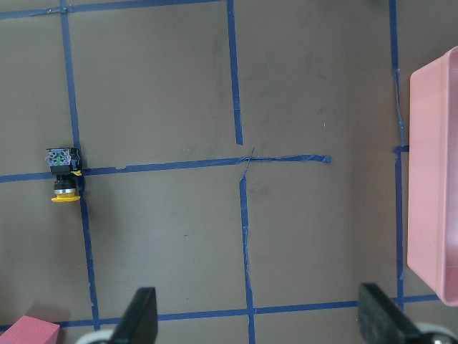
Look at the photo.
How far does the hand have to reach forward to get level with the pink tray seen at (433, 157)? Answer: 283 mm or so.
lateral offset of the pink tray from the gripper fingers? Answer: Approximately 251 mm to the right.
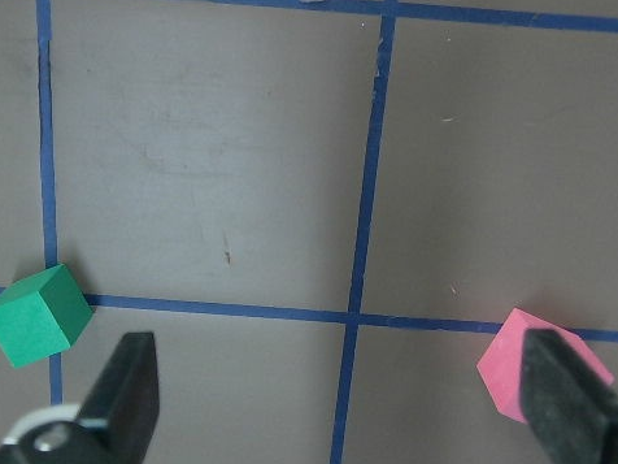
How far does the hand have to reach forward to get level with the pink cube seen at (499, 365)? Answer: 278 mm or so.
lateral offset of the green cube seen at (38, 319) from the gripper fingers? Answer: Approximately 200 mm to the left.
